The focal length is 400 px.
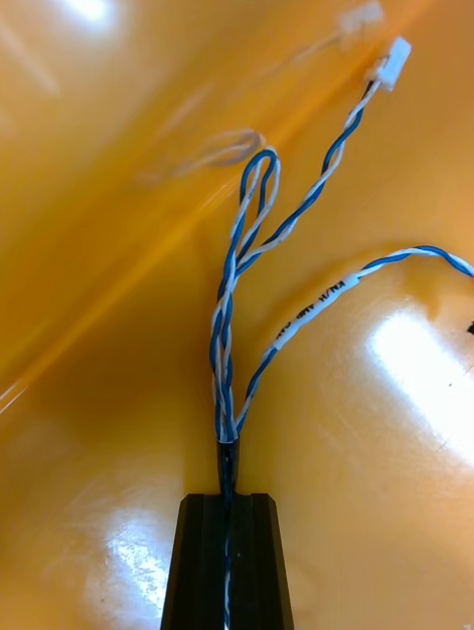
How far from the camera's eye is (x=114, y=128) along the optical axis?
0.263 feet

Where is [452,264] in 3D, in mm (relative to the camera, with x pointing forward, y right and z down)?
(90, 48, -11)

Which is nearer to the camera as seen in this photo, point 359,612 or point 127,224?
point 127,224

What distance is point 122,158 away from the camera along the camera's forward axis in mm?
81

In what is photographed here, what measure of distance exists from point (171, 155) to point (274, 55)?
28 millimetres

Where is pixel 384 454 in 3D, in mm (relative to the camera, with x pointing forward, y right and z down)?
(101, 37, 35)

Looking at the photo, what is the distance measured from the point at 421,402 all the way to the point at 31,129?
0.351 feet

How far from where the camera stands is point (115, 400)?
0.093 meters

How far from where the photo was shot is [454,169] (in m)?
0.085

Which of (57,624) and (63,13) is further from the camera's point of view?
(57,624)

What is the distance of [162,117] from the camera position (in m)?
0.080

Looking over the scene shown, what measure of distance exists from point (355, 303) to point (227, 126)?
0.047 m

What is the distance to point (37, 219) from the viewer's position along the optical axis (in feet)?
0.271

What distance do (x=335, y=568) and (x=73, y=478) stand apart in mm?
74

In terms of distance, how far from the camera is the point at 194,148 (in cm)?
8.1

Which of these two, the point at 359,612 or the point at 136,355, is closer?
the point at 136,355

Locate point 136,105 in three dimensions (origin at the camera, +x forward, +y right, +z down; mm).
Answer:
(79, -20, -43)

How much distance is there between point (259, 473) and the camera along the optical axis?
0.327 ft

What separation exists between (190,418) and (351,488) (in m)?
0.046

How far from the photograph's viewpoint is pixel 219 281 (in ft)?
0.287

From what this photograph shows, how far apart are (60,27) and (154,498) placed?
106mm
